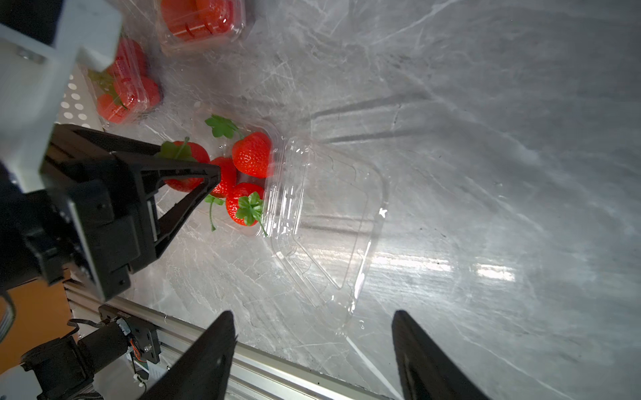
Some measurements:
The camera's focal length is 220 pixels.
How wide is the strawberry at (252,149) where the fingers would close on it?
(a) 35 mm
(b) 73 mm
a
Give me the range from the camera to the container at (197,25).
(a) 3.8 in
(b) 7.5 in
b
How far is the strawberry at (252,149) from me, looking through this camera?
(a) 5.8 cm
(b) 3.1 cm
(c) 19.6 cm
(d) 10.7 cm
c
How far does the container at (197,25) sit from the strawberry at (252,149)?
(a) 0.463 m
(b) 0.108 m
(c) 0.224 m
b
